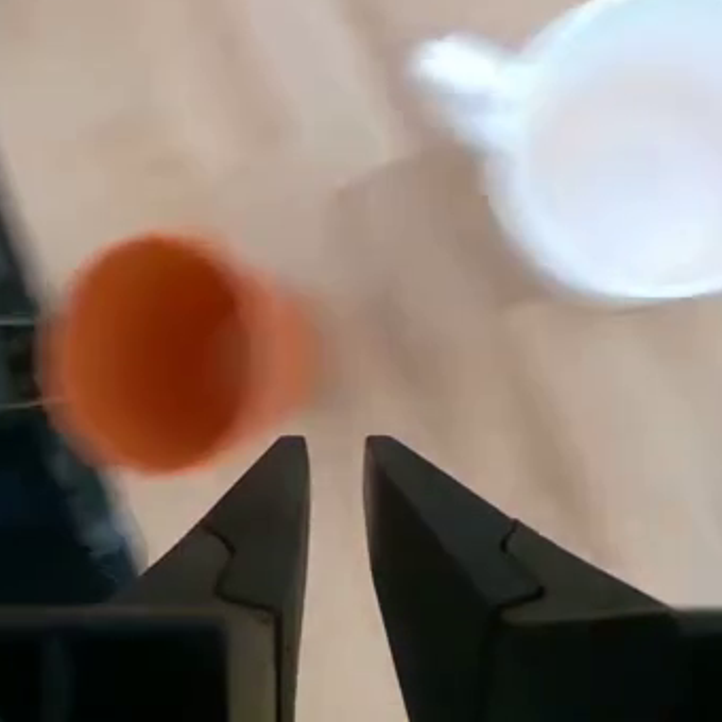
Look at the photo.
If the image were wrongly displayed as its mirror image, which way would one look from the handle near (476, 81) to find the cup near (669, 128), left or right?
left
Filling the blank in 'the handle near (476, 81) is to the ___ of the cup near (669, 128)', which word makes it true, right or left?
left
